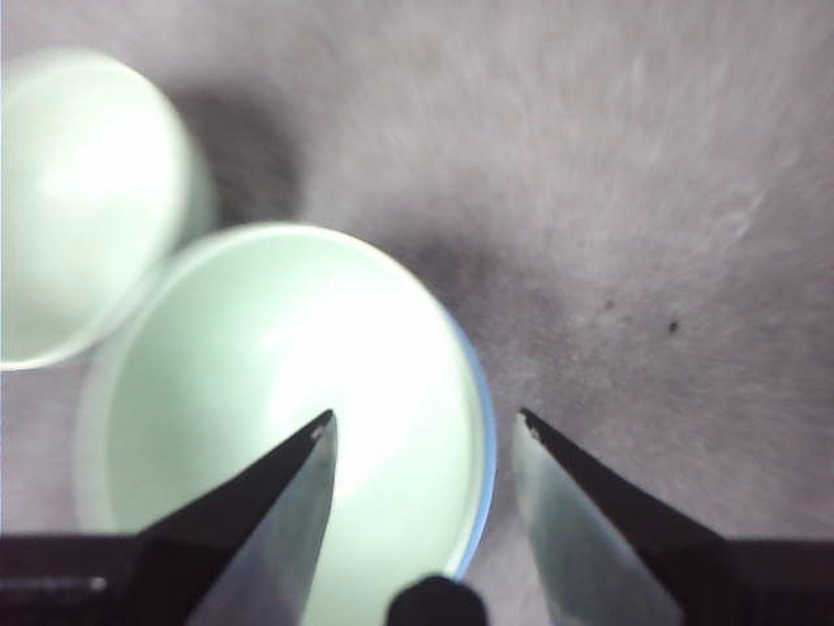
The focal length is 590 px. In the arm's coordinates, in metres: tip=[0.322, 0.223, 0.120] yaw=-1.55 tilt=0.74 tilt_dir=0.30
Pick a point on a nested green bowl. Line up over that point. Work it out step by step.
Nested green bowl: pixel (275, 393)
Going straight down, the gripper lands at: (463, 447)
Offset right in the picture ≈ -0.084 m
Offset up in the picture ≈ 0.028 m
Picture right, in the arm's axes = (cos(yaw), sin(yaw)) = (cos(-1.55), sin(-1.55)) = (0.021, -1.000)
Picture up, in the arm's axes = (-sin(yaw), cos(yaw)) = (1.000, 0.021)
Move = offset right × picture right + offset up × picture up = -0.084 × (0.021, -1.000) + 0.028 × (1.000, 0.021) = (0.026, 0.085) m
New position = tip + move = (0.322, 0.223) + (0.026, 0.085) = (0.348, 0.308) m
Length of the move = √(0.026² + 0.085²) = 0.089 m
Already lined up (within 0.02 m)? 0.089 ≥ 0.02, so no
